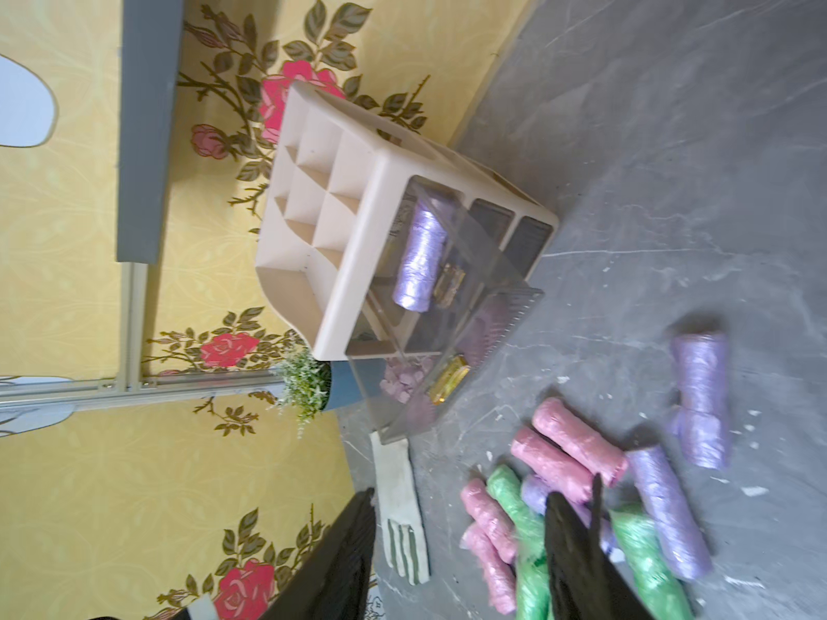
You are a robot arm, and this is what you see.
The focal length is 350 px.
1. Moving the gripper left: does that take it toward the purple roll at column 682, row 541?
no
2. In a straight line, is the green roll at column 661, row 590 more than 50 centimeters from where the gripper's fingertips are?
no
